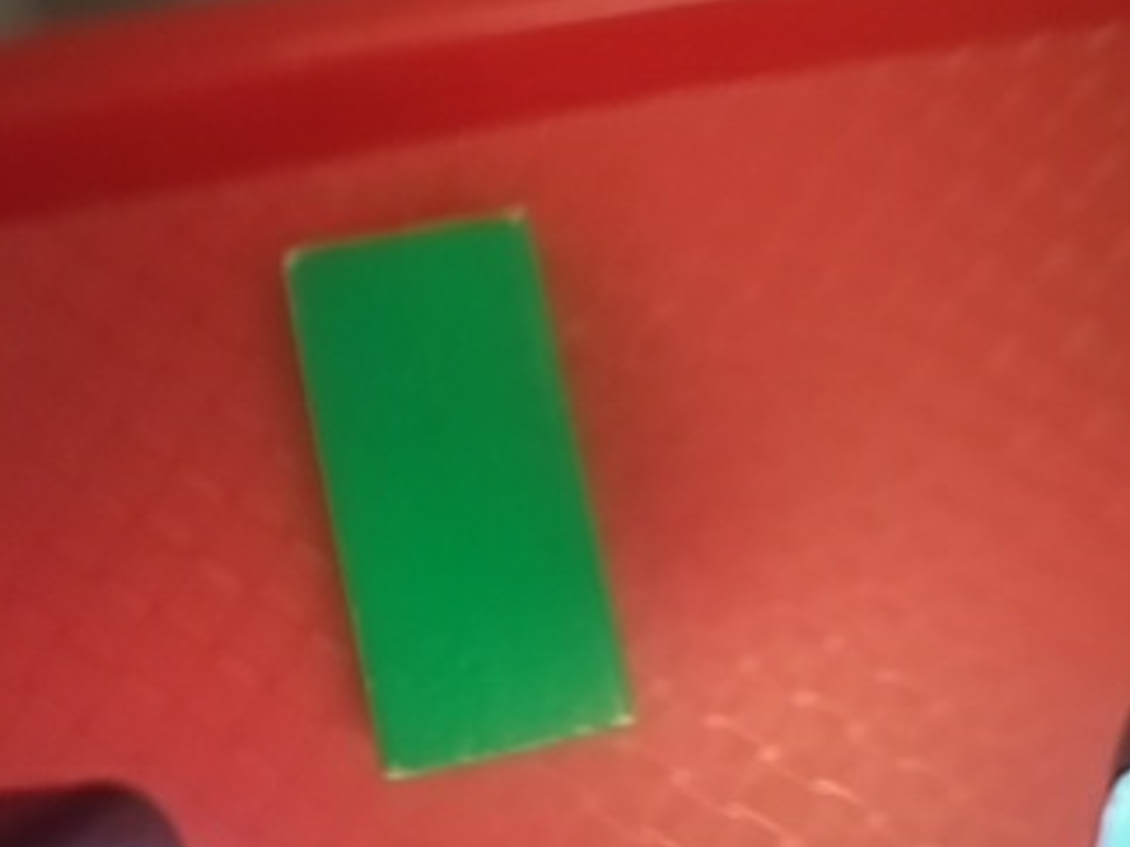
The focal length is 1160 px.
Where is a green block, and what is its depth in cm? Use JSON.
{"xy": [456, 488], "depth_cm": 13.3}
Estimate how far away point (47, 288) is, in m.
0.14
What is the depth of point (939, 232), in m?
0.15
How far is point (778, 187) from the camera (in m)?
0.15
